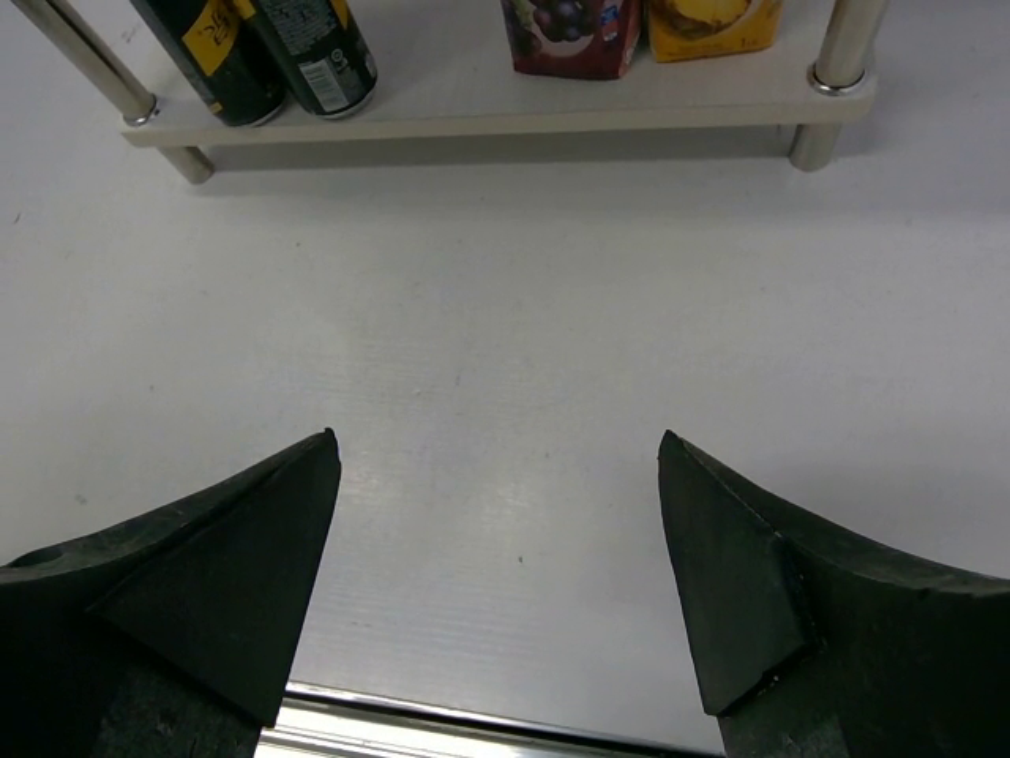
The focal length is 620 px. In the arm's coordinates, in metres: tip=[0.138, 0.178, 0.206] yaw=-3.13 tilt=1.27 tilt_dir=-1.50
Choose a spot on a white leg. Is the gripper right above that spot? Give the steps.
White leg: at (835, 46)
Going straight down, the gripper lands at: (590, 552)
Error right in the image ≈ 0.147 m
Error up in the image ≈ 0.240 m
Image right, in the arm's axes = (cos(yaw), sin(yaw)) = (cos(-3.13), sin(-3.13)) = (-1.000, -0.012)
Image up, in the arm's axes = (-sin(yaw), cos(yaw)) = (0.012, -1.000)
Move = error right × image right + error up × image up = 0.147 × (-1.000, -0.012) + 0.240 × (0.012, -1.000) = (-0.144, -0.242) m
New position = tip + move = (0.138, 0.178) + (-0.144, -0.242) = (-0.006, -0.064) m
Length of the move = √((-0.144)² + (-0.242)²) = 0.282 m
Lined up (within 0.02 m)? 0.282 ≥ 0.02, so no
